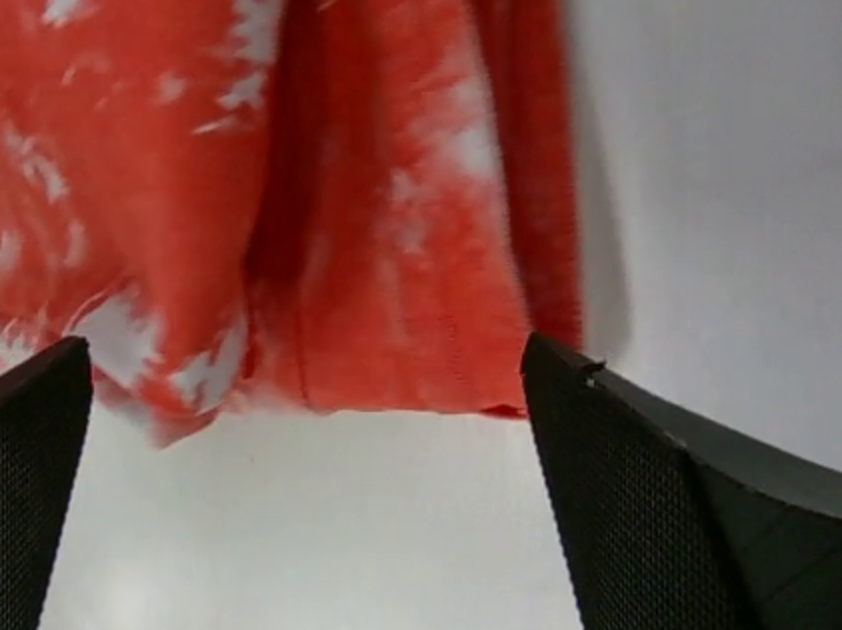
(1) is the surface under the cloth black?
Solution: No, it's white or light grey
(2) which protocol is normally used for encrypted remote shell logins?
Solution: SSH
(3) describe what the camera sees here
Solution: A piece of patterned fabric lies folded and a bit rumpled on a pale surface, with dark textured gripper fingers at the lower left and right.
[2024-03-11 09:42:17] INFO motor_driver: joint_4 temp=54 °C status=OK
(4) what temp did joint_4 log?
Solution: 54 °C
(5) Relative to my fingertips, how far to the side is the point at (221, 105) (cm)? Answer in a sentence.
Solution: The arm's lateral step to align the jaws with the point at (221, 105) is 2.3 centimetres left.
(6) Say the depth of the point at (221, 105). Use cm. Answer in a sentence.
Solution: The z-distance from the camera to the point at (221, 105) is 21.2 centimetres.
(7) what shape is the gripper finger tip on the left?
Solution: Tapered, roughly triangular
